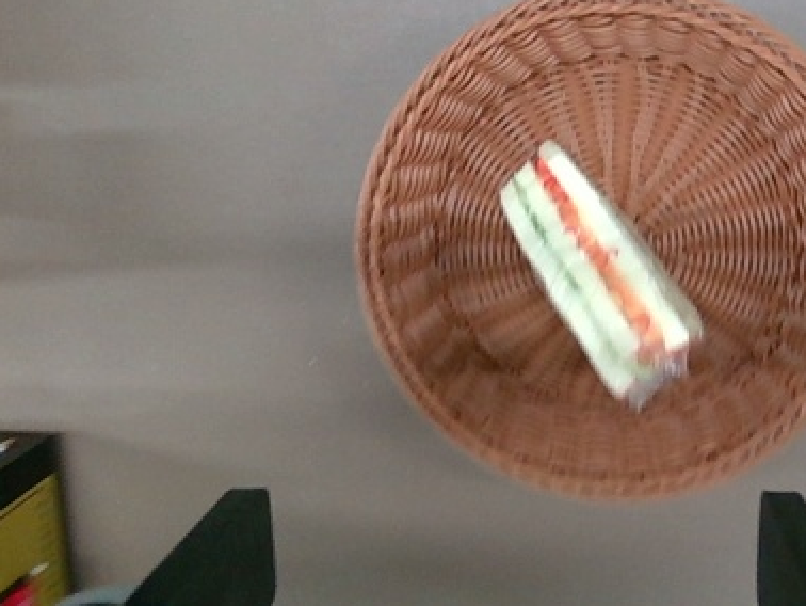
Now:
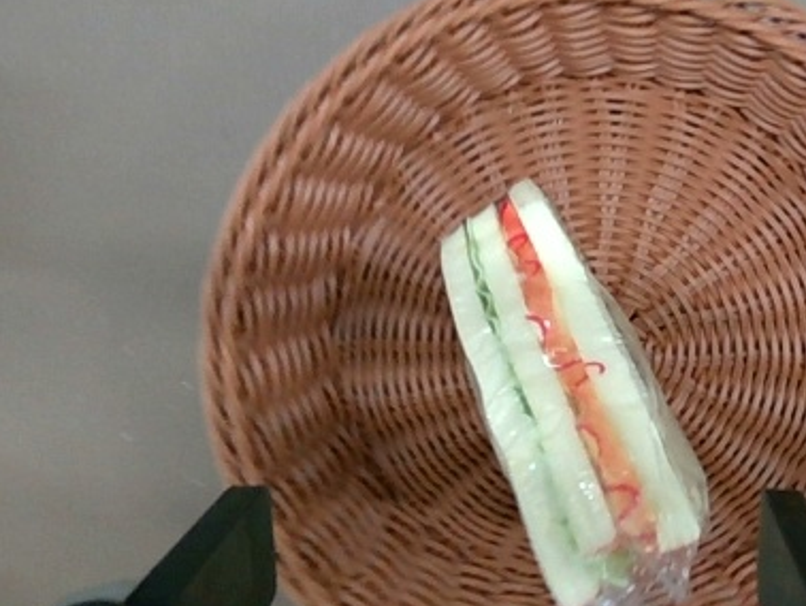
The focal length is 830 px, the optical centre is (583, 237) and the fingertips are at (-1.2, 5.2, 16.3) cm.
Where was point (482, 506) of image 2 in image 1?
[560, 362]
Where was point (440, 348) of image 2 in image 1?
[511, 264]
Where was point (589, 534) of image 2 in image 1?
[624, 348]
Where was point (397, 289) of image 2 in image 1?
[475, 229]
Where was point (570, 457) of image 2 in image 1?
[605, 308]
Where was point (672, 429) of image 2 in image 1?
[671, 285]
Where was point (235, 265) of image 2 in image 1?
[372, 232]
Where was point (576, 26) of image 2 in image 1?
[562, 33]
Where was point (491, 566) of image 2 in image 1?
[573, 402]
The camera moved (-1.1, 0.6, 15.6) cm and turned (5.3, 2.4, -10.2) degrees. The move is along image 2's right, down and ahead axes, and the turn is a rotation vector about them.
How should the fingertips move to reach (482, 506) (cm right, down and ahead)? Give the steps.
Same point in image 1: (560, 362)
Lens distortion: small
With the camera's turn undone = (560, 362) rotated by (-5.3, -2.4, 10.2) degrees = (495, 433)
Shift in y = 433 - 506 = -73 px
Pixels from centre = 433 - 237 = 196 px
Depth = (focal length · move down - pixels from centre · move ahead) / shift = (830 · 0.6 - 196 · 15.6) / (-73) = (498 - 3057.6) / (-73) = -2559.6 / (-73) = 35.1 cm
Right of the camera = (x - centre x) · depth / focal length = (482 - 583) · 35.1 / 830 = -4.3 cm
Down from the camera = (y - centre y) · depth / focal length = (506 - 237) · 35.1 / 830 = 11.4 cm
From the fingertips = (right, down, depth) - fingertips = (-4.3, 11.4, 35.1) - (-1.2, 5.2, 16.3) = (-3.1, 6.2, 18.8) cm
Between the fingers? no
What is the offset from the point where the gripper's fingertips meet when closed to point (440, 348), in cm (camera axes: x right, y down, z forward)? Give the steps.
Same point in image 1: (511, 264)
Lens distortion: small, but there's too little parallax to triangulate reliably
Depth by eye ≈ 34.1 cm
Right of the camera = (x - centre x) · depth / focal length = (440 - 583) · 34.1 / 830 = -5.9 cm
Down from the camera = (y - centre y) · depth / focal length = (348 - 237) · 34.1 / 830 = 4.6 cm
From the fingertips = (right, down, depth) - fingertips = (-5.9, 4.6, 34.1) - (-1.2, 5.2, 16.3) = (-4.7, -0.6, 17.8) cm
Between the fingers? no
